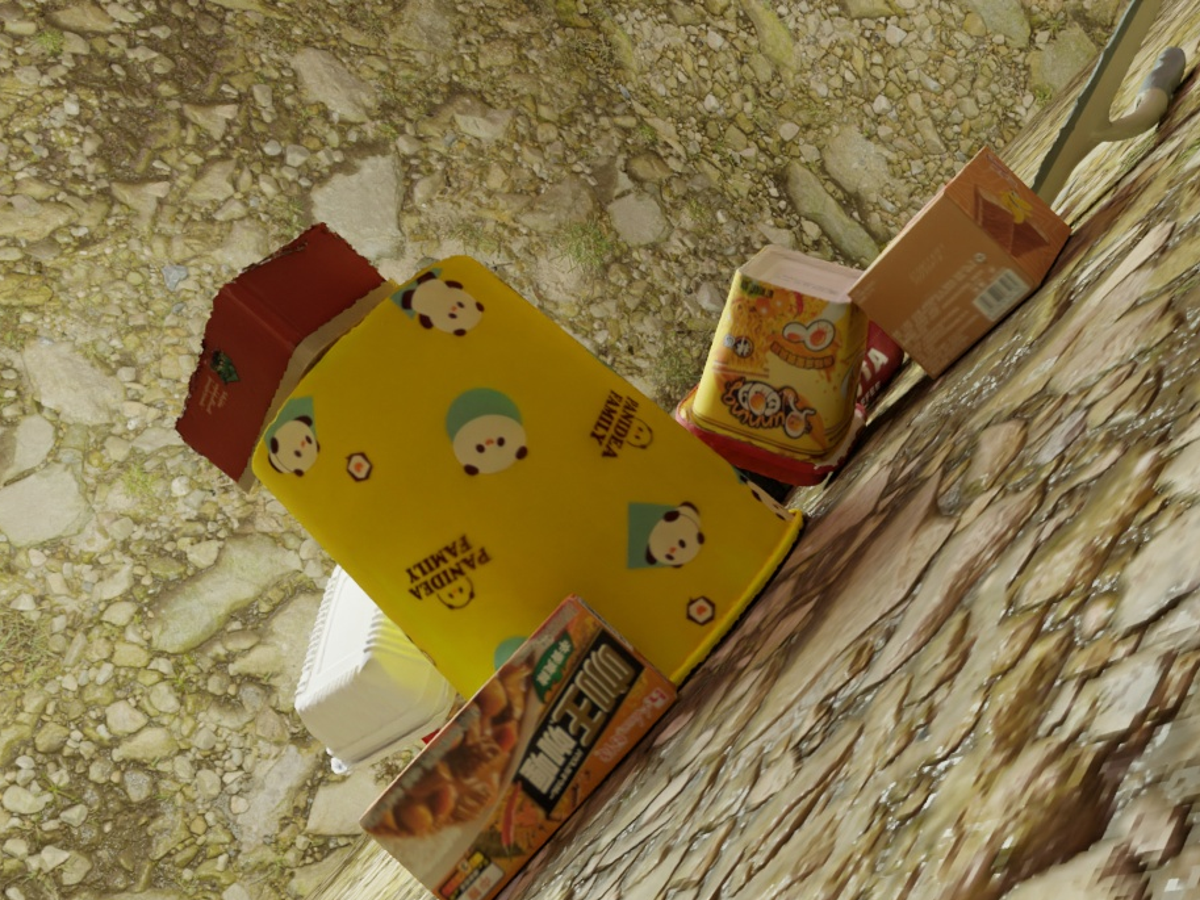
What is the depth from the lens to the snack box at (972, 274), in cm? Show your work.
Edge pixels: (1034, 192), (891, 337)
Actual span parallel to the image plane: about 12.3 cm
Apparent span = sqrt((1034 - 891)^2 + (337 - 192)^2) = 204 px
Focal length: about 1210 px
Depth = focal length * actual span / apparent span = 1210 * 12.3 / 204 = 73.0 cm
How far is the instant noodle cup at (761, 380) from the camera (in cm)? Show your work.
Edge pixels: (835, 264), (745, 470)
Actual span parallel to the image plane: about 14.8 cm
Apparent span = sqrt((835 - 745)^2 + (470 - 264)^2) = 225 px
Depth = focal length * actual span / apparent span = 1210 * 14.8 / 225 = 79.6 cm
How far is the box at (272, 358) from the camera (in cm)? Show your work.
Edge pixels: (344, 239), (192, 450)
Actual span parallel to the image plane: about 15.3 cm
Apparent span = sqrt((344 - 192)^2 + (450 - 239)^2) = 260 px
Depth = focal length * actual span / apparent span = 1210 * 15.3 / 260 = 71.2 cm
